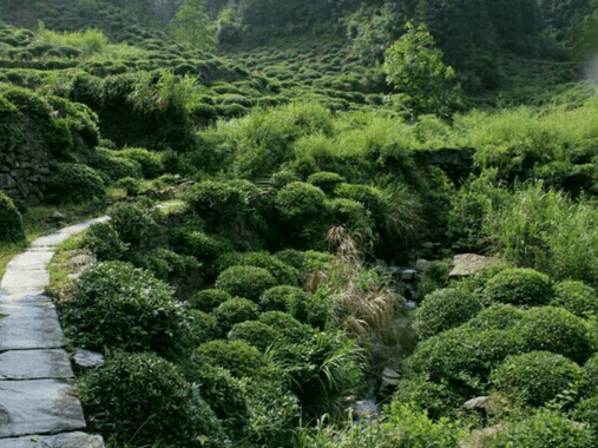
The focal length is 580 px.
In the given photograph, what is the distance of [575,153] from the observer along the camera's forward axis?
14.8 meters

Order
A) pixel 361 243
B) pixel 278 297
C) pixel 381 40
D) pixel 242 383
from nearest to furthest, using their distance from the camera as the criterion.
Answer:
1. pixel 242 383
2. pixel 278 297
3. pixel 361 243
4. pixel 381 40

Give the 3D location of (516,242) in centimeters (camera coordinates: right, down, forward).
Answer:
(421, 35, 1131)

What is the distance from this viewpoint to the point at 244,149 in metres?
13.4

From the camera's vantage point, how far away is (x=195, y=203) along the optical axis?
33.1 feet

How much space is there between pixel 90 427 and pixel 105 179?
26.1 feet

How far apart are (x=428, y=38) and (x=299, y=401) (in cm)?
1821

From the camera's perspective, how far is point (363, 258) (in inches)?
434

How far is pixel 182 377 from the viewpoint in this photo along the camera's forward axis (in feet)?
14.7

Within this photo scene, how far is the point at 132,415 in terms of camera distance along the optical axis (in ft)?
13.1

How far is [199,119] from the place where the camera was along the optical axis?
17.4 meters

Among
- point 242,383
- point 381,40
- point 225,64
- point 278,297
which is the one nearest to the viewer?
point 242,383

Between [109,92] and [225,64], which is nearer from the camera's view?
[109,92]

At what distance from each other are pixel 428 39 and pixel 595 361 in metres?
16.7

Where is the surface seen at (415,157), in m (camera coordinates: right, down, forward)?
(2.98, -1.70, 14.85)

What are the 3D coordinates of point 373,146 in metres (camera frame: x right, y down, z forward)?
(1.81, -1.89, 14.15)

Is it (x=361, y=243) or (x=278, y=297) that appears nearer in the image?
(x=278, y=297)

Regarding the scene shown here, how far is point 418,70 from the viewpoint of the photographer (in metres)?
21.3

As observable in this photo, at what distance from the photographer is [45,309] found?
17.0ft

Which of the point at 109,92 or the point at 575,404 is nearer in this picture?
the point at 575,404

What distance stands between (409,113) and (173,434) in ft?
69.5

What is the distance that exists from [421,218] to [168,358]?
9.17m

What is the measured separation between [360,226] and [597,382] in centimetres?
528
